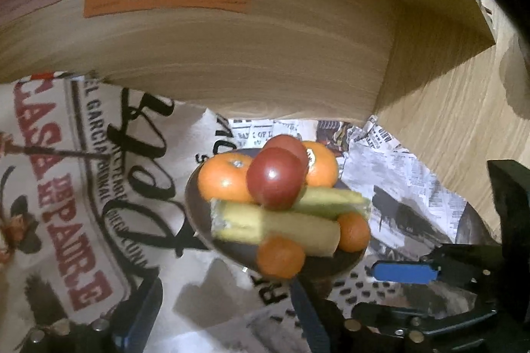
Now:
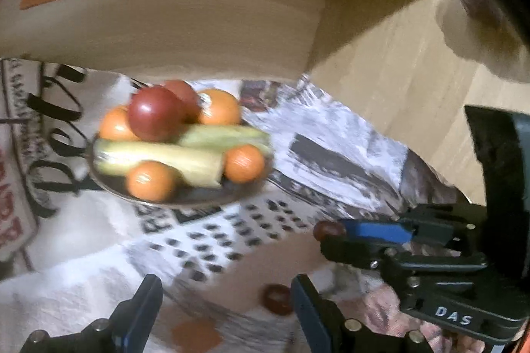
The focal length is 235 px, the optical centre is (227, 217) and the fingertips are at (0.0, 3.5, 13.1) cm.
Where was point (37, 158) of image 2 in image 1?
[114, 197]
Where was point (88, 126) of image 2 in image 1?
[173, 166]
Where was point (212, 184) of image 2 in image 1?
[326, 255]
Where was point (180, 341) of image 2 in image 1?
out of view
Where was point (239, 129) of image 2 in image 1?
[344, 195]
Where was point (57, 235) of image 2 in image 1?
[163, 301]
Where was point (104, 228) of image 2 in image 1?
[219, 295]
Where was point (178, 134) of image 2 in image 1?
[296, 200]
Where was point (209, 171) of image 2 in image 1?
[328, 243]
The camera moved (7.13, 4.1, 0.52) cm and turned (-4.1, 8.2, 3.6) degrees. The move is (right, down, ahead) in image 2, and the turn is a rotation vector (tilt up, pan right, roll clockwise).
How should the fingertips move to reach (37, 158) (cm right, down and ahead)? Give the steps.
In image 1: (114, 197)
Lens distortion: too large to triangulate
Estimated depth ~ 20.2 cm
Right of the camera ~ -22.3 cm
Down from the camera ~ -6.9 cm
From the fingertips = (right, down, depth) - fingertips = (-22.3, -6.9, 20.2) - (0.0, 3.5, 13.1) = (-22.3, -10.4, 7.1) cm
Would closing now pinch that exact spot? no
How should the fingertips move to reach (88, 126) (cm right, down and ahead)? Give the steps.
In image 1: (173, 166)
Lens distortion: too large to triangulate
Estimated depth ~ 24.6 cm
Right of the camera ~ -17.7 cm
Down from the camera ~ -11.6 cm
From the fingertips = (right, down, depth) - fingertips = (-17.7, -11.6, 24.6) - (0.0, 3.5, 13.1) = (-17.7, -15.1, 11.5) cm
Would closing now pinch that exact spot? no
